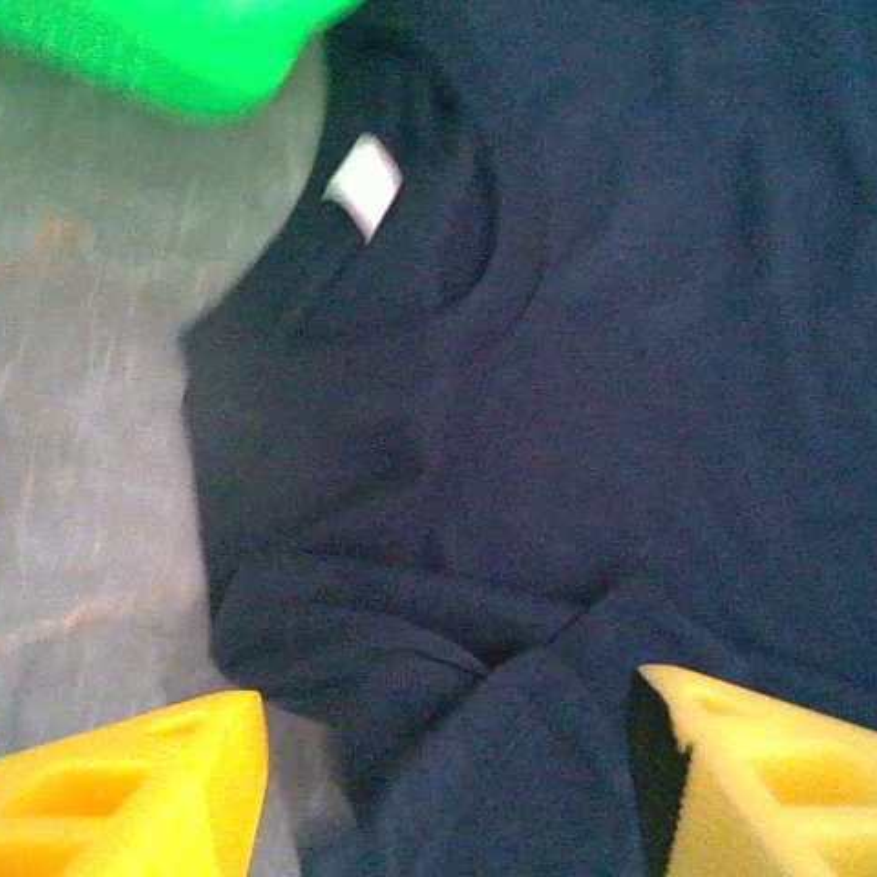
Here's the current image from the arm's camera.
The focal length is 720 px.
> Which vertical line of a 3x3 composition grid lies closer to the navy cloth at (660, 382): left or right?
right
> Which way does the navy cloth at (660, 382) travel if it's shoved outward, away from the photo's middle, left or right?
right
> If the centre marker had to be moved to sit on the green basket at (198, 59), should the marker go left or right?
left
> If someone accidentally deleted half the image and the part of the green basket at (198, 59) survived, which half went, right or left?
right
